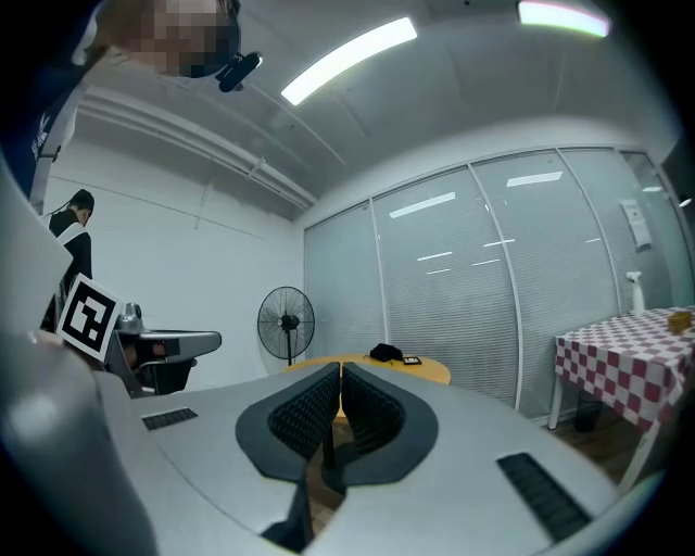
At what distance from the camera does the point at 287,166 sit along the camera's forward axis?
7.182 ft

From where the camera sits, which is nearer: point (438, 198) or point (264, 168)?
point (438, 198)

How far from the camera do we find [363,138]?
75.44 inches

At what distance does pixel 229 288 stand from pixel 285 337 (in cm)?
78.8

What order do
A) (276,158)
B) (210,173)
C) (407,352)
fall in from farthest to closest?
(276,158) > (210,173) > (407,352)

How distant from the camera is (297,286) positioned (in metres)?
2.121

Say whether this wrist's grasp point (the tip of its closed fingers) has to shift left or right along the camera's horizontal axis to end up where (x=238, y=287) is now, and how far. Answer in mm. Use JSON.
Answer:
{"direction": "left", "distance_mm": 1180}

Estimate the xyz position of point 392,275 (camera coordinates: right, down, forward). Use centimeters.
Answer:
(42.4, -4.0, 151.0)

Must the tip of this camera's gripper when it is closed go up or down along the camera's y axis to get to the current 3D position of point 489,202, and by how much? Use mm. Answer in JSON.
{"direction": "up", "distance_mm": 722}

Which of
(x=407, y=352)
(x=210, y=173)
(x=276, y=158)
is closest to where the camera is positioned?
(x=407, y=352)

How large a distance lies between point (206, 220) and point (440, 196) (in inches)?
95.71

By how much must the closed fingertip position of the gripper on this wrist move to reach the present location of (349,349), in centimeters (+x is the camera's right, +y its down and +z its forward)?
(2.5, 66.6, 151.7)

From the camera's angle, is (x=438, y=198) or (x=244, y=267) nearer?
(x=438, y=198)

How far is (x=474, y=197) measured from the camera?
1.175 metres

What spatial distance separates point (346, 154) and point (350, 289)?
6.543ft

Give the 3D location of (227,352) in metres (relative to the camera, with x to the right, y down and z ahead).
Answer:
(-1.193, 0.727, 1.349)

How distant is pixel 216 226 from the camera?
1.510 m

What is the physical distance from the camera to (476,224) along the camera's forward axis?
1.150 m

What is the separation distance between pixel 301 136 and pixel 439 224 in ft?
7.449

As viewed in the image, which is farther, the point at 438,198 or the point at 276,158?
the point at 276,158

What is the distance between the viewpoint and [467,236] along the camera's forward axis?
1184 millimetres

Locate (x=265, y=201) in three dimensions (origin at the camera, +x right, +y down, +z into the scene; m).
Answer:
(-1.197, -1.144, 2.134)

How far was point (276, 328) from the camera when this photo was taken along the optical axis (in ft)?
5.201

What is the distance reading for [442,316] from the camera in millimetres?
1210

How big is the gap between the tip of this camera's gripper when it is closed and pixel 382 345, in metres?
1.198

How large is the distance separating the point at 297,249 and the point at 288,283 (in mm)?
557

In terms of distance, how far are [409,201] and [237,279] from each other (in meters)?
2.006
